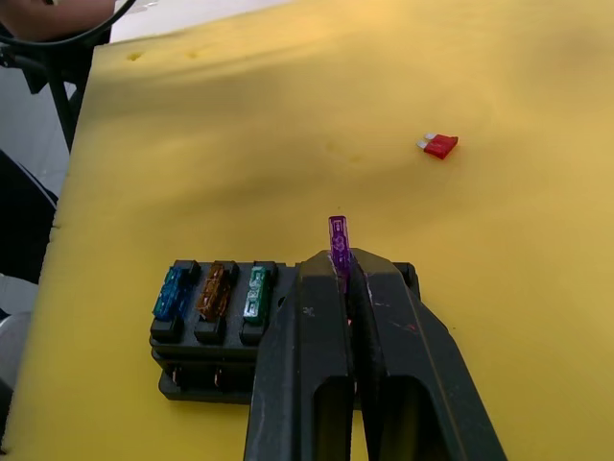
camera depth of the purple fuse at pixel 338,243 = 10.3 cm
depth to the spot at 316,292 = 7.3 cm
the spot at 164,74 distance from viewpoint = 29.8 cm
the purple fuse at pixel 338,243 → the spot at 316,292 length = 3.2 cm
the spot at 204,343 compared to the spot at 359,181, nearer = the spot at 204,343
